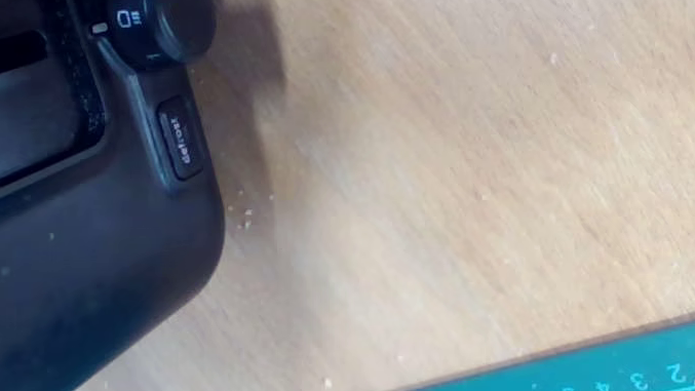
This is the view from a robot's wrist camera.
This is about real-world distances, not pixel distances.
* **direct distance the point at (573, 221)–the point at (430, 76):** 3 inches
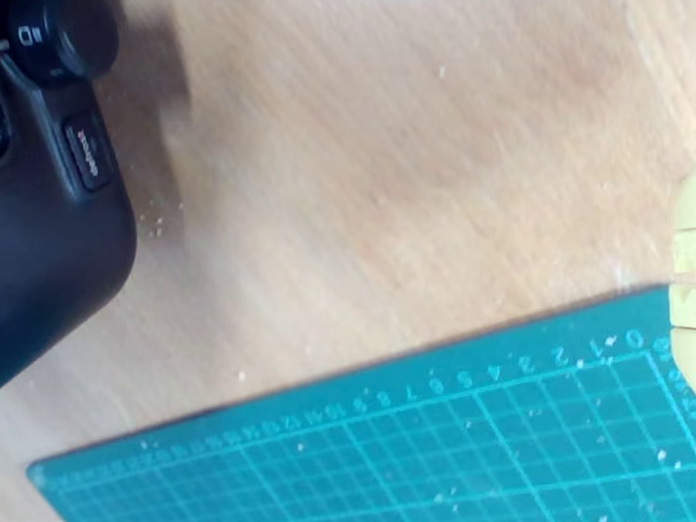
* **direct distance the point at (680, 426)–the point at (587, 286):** 3 inches
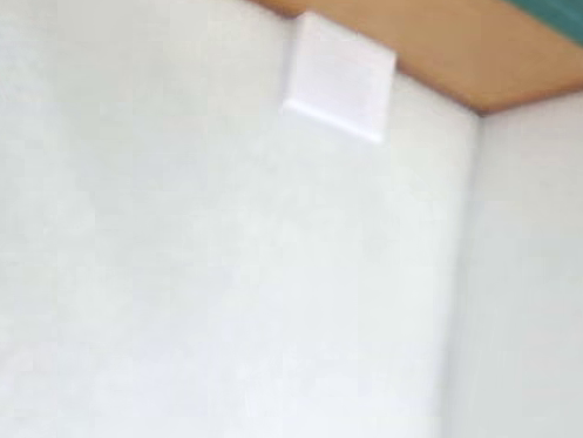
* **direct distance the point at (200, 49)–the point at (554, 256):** 10 inches
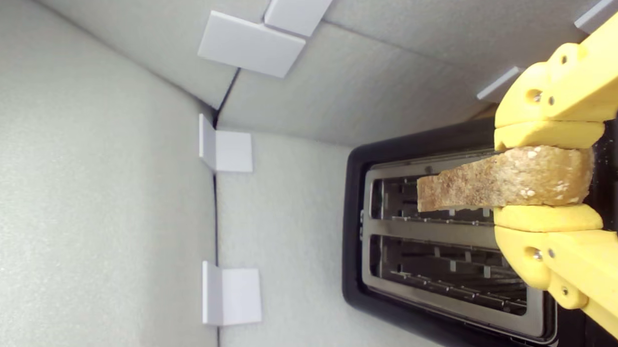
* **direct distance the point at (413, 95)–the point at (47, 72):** 21 inches
